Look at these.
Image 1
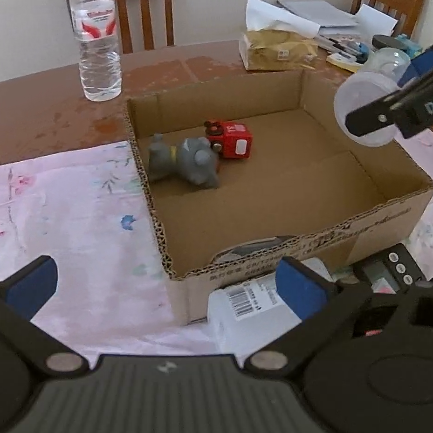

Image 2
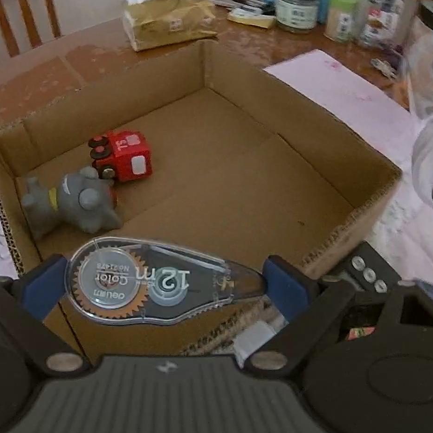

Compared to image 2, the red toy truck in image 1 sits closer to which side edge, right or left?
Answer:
Right.
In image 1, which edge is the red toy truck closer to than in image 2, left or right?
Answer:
Right.
